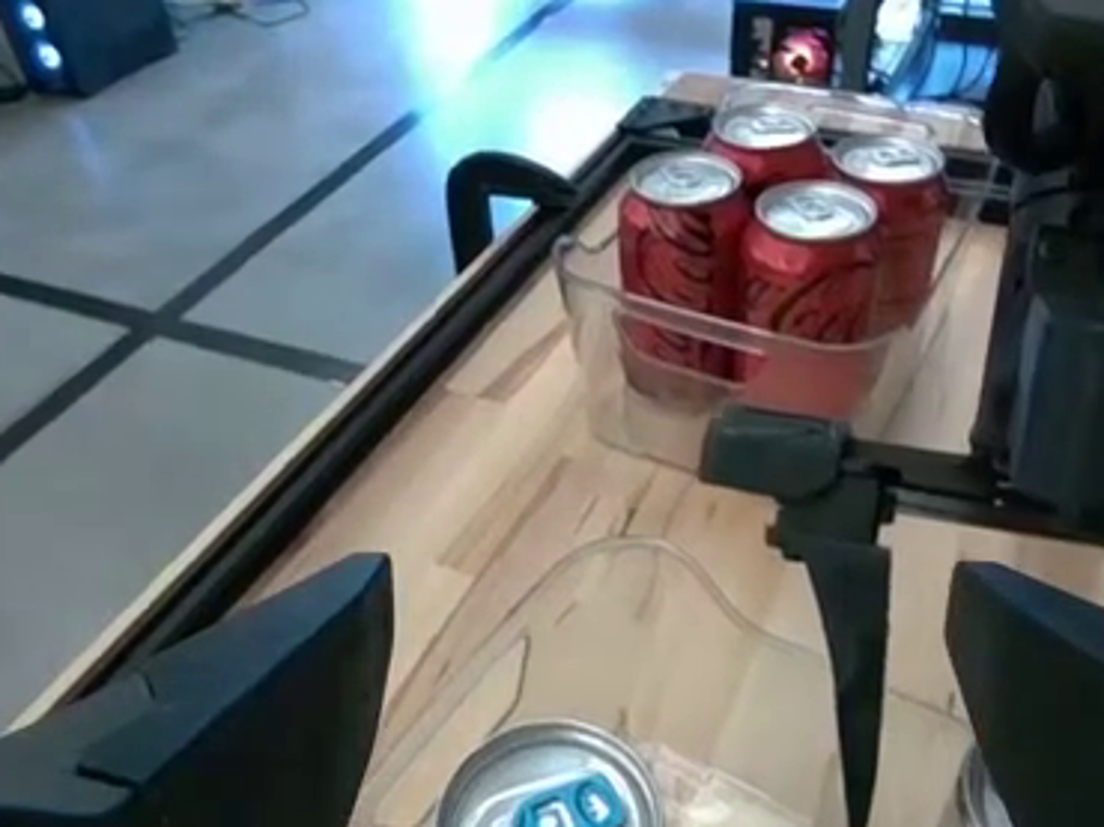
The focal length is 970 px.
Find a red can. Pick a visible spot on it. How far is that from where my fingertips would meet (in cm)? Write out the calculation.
Where the fingertips would meet: pixel (677, 608), depth ~ 11.0 cm
Red can: pixel (887, 162), depth ~ 47.5 cm
Ahead = object depth - fingertip depth = 47.5 - 11.0 = 36.5 cm
Right of the fingertips ~ 13.7 cm
Down from the fingertips ~ -15.5 cm
Straight-line distance = sqrt(ahead**2 + right**2 + down**2) = sqrt(36.5**2 + 13.7**2 + (-15.5)**2) = 42.0 cm
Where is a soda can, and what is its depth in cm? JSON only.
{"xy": [550, 822], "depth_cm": 21.9}
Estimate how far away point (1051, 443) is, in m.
0.179
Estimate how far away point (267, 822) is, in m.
0.075
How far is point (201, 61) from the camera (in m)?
3.357
